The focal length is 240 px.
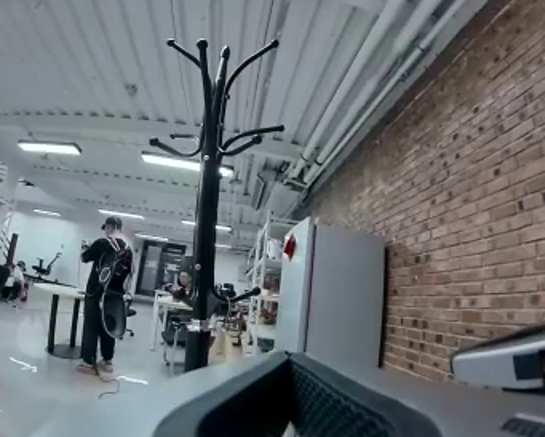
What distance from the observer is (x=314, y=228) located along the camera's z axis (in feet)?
4.55

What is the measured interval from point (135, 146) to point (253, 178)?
1.92m

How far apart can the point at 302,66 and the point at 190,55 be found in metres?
1.71

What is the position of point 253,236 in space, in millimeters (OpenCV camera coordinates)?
(-392, 354, 4869)

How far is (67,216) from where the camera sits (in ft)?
13.79

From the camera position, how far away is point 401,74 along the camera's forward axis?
142.4 cm

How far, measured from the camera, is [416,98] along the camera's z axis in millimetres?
1456

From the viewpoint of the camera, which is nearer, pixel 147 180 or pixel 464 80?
pixel 464 80

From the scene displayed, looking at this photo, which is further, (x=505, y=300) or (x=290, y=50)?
(x=290, y=50)

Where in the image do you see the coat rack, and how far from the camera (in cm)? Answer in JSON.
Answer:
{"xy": [206, 216], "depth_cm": 51.9}

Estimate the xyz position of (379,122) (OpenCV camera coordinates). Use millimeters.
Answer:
(919, -854, 1936)

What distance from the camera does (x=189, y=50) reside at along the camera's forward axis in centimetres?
186.9

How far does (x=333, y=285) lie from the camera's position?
4.279 ft

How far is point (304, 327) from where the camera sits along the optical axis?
3.957ft

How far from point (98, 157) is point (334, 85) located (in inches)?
149.00

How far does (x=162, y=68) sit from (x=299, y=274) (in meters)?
2.25

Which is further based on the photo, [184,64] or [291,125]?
[291,125]

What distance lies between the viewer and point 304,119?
2658 mm
